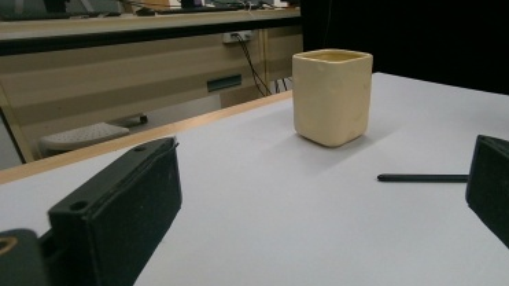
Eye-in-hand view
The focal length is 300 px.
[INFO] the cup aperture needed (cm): 9.8
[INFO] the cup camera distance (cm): 33.3
